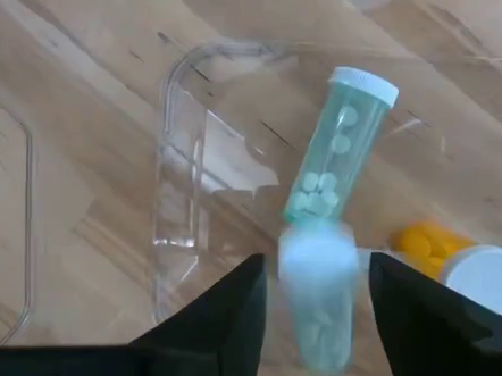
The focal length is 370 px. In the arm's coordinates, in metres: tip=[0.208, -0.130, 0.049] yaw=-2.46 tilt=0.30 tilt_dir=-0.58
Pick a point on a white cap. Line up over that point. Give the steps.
White cap: pixel (346, 75)
Going straight down, the gripper lands at: (323, 234)
Gap right in the picture ~ 0.008 m
Gap up in the picture ~ 0.063 m
Picture right, in the arm's axes = (cos(yaw), sin(yaw)) = (cos(-2.46), sin(-2.46)) = (-0.777, -0.630)
Picture up, in the arm's axes = (-sin(yaw), cos(yaw)) = (0.630, -0.777)
Move = gap right * picture right + gap up * picture up = 0.008 * (-0.777, -0.630) + 0.063 * (0.630, -0.777) = (0.033, -0.054) m
New position = tip + move = (0.208, -0.130) + (0.033, -0.054) = (0.241, -0.184) m
Length of the move = sqrt(0.033**2 + (-0.054)**2) = 0.063 m
Lined up already (within 0.02 m)? 0.063 >= 0.02, so no
